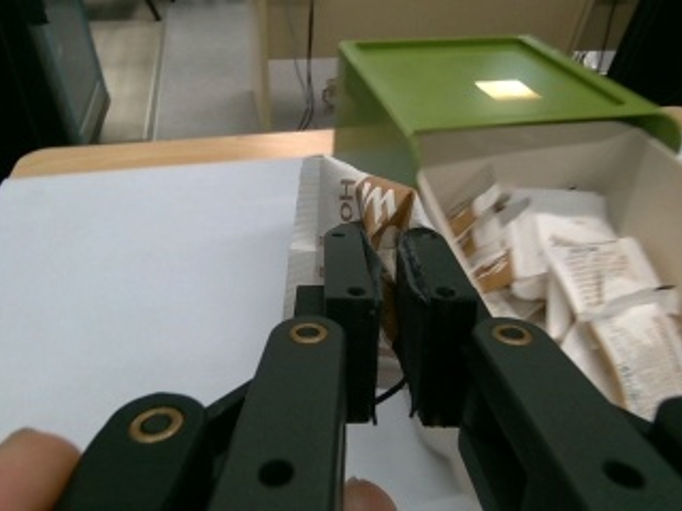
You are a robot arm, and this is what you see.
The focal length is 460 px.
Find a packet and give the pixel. (367, 201)
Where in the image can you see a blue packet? Blue packet not visible.
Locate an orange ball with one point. Not in this picture.
